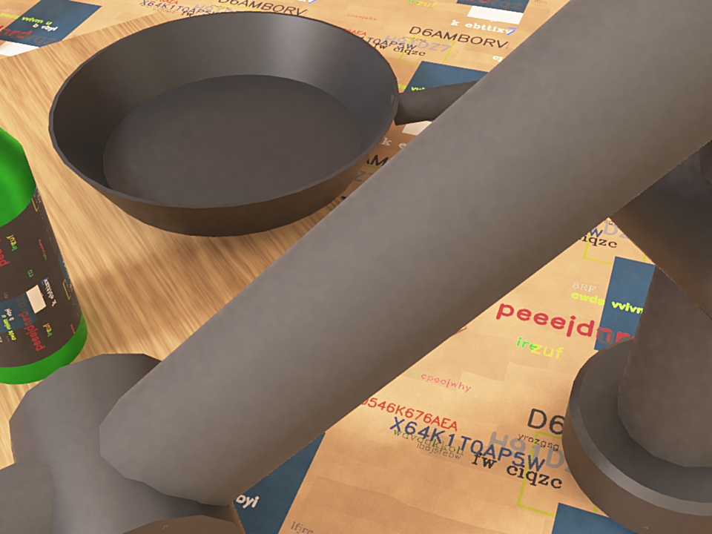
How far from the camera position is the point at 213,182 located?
1.964ft

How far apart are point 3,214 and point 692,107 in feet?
1.015

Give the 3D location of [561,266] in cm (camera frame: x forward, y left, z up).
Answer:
(53.9, -12.7, 0.0)

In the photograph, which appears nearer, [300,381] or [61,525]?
[300,381]

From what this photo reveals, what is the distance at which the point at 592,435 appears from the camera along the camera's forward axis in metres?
0.407

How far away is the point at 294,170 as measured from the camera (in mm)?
606

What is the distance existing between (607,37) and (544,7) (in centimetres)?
56.3

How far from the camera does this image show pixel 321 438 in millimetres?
453

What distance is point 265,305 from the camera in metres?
0.300

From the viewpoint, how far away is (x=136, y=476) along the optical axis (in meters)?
0.324

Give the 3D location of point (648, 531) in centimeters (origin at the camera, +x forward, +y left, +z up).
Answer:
(39.9, -13.4, -12.1)

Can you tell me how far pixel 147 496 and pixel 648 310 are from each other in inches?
8.49

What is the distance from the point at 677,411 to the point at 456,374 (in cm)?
13.5

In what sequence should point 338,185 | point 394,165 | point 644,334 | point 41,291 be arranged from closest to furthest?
point 394,165, point 644,334, point 41,291, point 338,185

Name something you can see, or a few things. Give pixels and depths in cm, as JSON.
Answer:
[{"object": "pan", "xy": [231, 119], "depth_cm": 65.2}]

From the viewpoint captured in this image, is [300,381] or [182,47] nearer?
[300,381]

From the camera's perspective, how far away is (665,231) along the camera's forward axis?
1.051ft

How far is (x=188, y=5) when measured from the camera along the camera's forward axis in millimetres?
793
